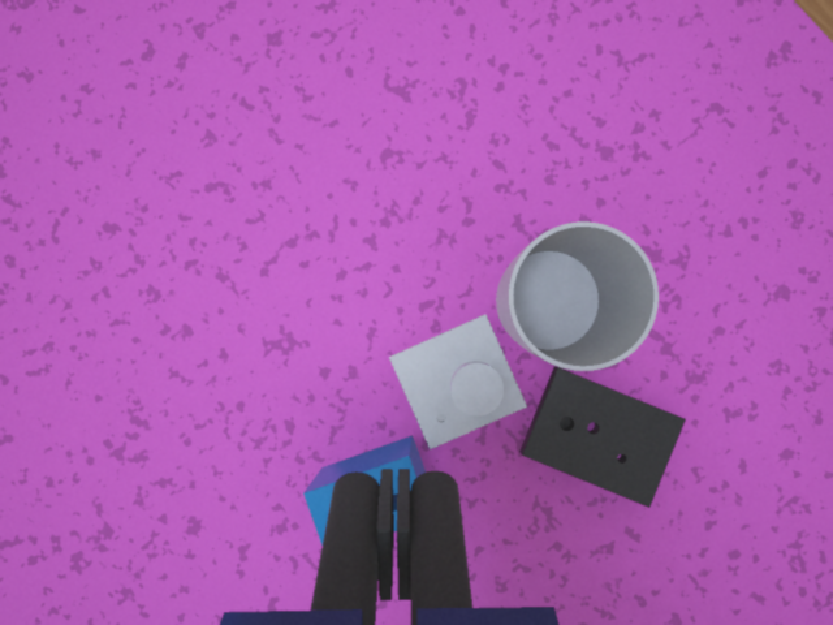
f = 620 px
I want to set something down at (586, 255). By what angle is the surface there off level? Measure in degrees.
87 deg
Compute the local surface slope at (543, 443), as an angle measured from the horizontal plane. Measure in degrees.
0 deg
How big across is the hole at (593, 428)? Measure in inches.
0.3 inches
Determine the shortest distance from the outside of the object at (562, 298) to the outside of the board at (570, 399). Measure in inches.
0.3 inches
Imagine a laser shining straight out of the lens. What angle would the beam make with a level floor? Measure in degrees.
88 deg
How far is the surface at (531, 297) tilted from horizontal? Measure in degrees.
0 deg
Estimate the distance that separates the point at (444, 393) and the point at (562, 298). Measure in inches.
3.8 inches
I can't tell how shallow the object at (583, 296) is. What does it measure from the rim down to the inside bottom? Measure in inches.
3.6 inches
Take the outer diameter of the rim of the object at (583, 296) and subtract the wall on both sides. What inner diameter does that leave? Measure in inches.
2.7 inches
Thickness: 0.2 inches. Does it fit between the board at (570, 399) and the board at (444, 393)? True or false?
true
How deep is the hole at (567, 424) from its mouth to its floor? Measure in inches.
0.4 inches
